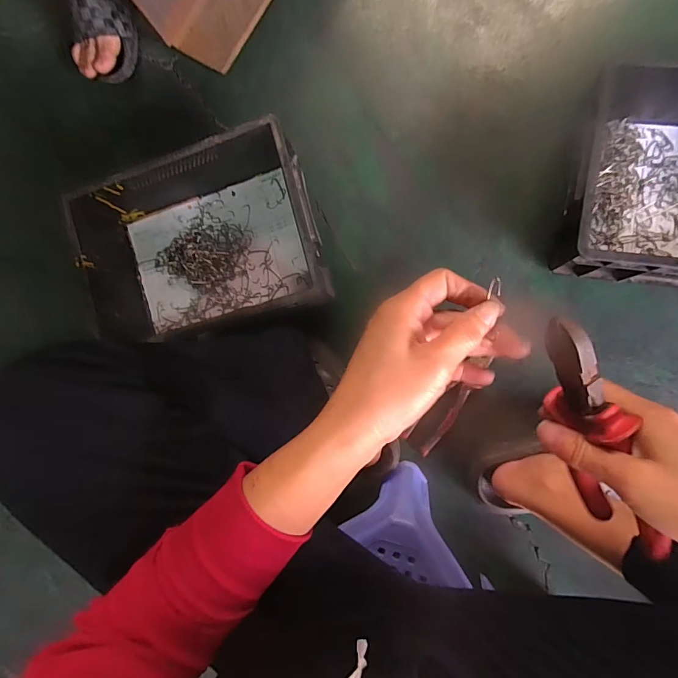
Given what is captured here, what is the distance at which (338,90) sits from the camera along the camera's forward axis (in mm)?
657

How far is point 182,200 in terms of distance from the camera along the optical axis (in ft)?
2.216

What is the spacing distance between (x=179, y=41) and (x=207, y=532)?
779 millimetres

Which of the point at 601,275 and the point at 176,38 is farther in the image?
the point at 176,38

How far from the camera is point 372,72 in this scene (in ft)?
2.124

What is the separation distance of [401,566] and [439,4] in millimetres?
801

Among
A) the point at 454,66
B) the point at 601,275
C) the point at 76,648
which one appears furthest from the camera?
the point at 454,66

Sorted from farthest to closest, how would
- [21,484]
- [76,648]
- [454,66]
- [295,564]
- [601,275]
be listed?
[454,66] > [601,275] > [295,564] > [21,484] > [76,648]

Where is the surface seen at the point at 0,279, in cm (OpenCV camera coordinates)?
(-79.7, -14.0, 96.6)

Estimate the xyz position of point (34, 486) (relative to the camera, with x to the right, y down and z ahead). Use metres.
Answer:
(-0.198, 0.096, 0.267)

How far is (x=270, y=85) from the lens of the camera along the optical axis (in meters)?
0.675

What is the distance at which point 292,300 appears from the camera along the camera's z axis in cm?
53.1

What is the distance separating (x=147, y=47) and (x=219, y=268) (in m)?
0.423

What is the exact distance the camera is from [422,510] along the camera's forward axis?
1.656 ft

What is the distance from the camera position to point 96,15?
65.9 cm

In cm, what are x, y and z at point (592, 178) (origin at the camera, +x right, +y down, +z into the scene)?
(29.9, -19.0, 48.3)

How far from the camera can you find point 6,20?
724 mm

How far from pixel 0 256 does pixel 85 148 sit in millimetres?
351

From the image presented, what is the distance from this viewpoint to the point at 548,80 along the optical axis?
612 mm

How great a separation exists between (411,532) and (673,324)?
1.486ft

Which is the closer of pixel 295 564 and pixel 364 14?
pixel 295 564

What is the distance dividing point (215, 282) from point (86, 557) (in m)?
0.450

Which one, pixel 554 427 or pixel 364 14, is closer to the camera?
pixel 554 427
